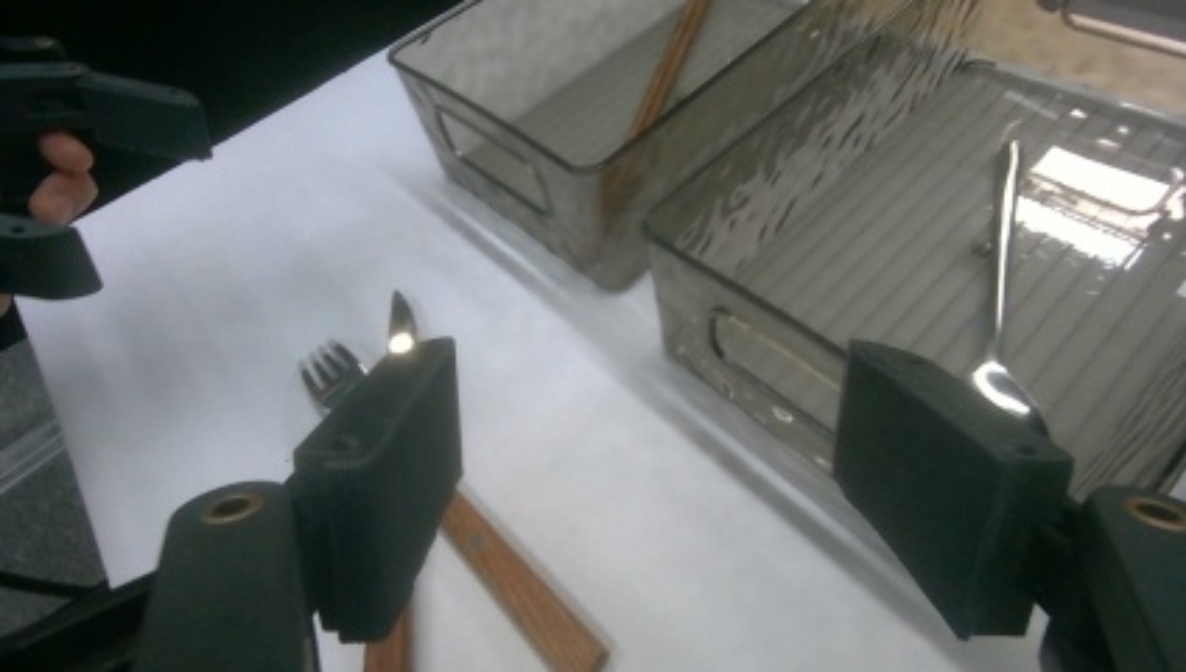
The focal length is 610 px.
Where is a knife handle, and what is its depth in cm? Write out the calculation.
Position in the image: (566, 642)
Endpoints: (502, 605), (535, 574)
Span in pixels = √((535 - 502)² + (605 - 574)²) = 45 px
Real span ≈ 1.5 cm
Distance from the camera = focal length · real span / span in pixels = 610 · 1.5 / 45 = 20.3 cm
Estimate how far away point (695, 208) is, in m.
0.228
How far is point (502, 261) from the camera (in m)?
0.314
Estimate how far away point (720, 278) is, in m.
0.190
